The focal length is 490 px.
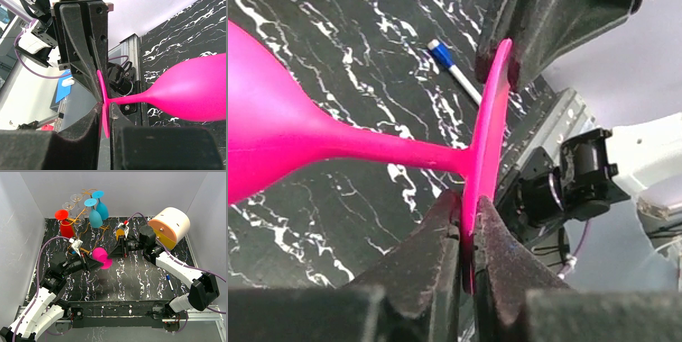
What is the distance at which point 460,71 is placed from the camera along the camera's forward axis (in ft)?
2.104

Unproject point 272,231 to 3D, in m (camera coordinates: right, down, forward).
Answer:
(-0.147, 0.048, 0.400)

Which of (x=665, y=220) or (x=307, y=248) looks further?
(x=665, y=220)

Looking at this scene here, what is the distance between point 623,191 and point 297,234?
337 mm

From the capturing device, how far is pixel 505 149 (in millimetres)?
645

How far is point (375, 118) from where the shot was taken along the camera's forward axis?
1.686 ft

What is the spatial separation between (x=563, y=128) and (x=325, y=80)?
42.6 cm

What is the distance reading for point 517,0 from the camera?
0.146 metres

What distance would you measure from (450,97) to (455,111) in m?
0.020

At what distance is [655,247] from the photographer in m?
0.867

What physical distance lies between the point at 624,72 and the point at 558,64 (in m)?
0.112

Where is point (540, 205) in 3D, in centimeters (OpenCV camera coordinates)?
(10.5, 4.1, 59.6)

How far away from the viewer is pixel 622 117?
825mm

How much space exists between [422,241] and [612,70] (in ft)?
2.473

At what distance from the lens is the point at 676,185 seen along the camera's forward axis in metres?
0.839

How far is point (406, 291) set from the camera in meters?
0.075

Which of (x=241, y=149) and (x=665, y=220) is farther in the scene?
(x=665, y=220)

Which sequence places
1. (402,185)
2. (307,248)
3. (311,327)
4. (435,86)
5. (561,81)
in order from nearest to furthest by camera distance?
(311,327)
(307,248)
(402,185)
(435,86)
(561,81)

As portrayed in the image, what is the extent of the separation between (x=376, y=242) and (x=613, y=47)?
1.688 ft

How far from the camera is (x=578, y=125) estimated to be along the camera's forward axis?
2.672 feet

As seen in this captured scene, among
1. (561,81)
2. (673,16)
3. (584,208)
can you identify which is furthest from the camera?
(561,81)

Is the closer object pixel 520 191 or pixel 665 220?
pixel 520 191

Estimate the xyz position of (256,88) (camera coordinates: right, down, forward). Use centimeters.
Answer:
(-5.6, -2.3, 13.7)
